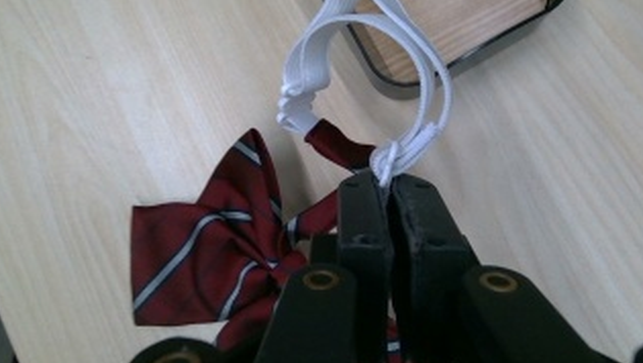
Between point x=566, y=296 and point x=131, y=11, which is at greater depth?
Options: point x=131, y=11 | point x=566, y=296
=> point x=131, y=11
Could you estimate how far point x=190, y=290 is from the camera?
Options: 21.6 cm | 38.1 cm
=> 21.6 cm
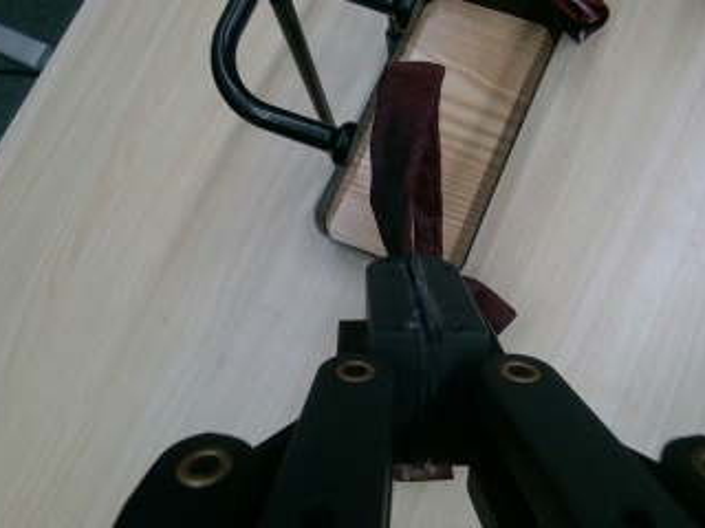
Between point x=463, y=251 and point x=448, y=425, which is at greater depth?
Options: point x=463, y=251 | point x=448, y=425
=> point x=463, y=251
Could you estimate how far point x=349, y=282 is from the camera?
Options: 324.2 cm | 31.9 cm | 69.1 cm | 149.7 cm
=> 31.9 cm
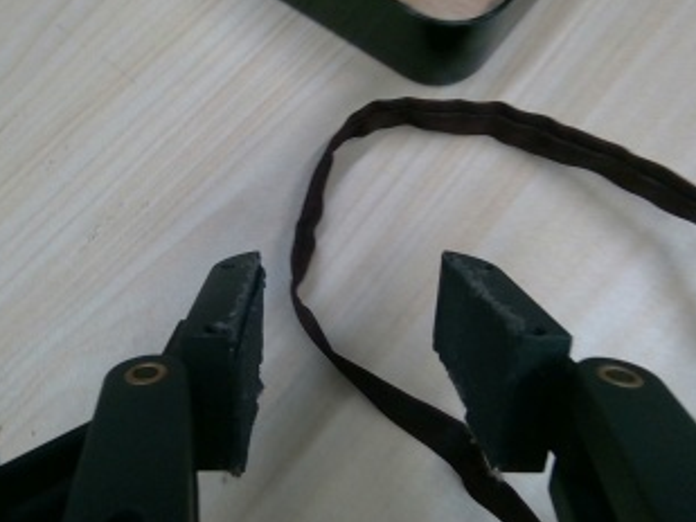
Could you estimate how far point x=593, y=406 is from the camera?
Options: 6.6 cm | 3.8 cm | 11.4 cm
=> 6.6 cm
